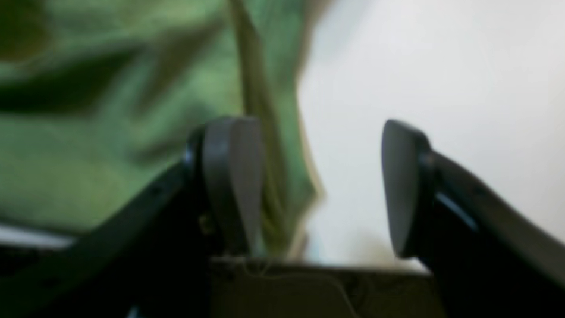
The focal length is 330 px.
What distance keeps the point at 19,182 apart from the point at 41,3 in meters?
0.09

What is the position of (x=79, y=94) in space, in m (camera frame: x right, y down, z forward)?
(-0.104, -0.033, 0.183)

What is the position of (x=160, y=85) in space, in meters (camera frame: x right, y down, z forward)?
(-0.063, -0.039, 0.182)

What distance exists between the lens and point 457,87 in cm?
17.5

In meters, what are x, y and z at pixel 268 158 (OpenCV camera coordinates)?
(-0.007, 0.000, 0.177)

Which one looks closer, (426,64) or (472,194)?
(472,194)

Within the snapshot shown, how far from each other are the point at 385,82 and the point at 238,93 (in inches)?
3.21

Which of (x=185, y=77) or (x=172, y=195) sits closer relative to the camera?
(x=172, y=195)

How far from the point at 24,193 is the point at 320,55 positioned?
0.560 ft

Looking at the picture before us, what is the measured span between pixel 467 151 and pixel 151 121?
0.17 meters

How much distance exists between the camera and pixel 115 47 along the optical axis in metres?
0.18

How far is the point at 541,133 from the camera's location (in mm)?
169

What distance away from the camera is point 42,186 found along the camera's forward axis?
0.597 feet

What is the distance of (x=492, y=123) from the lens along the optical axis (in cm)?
17.2

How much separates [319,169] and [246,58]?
0.07m

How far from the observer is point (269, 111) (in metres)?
0.18

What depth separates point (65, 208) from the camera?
18.2cm

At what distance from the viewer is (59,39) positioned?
186 mm

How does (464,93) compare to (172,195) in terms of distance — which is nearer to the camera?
(172,195)

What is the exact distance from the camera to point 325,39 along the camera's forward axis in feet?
0.60

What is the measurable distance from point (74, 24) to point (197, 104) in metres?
0.08
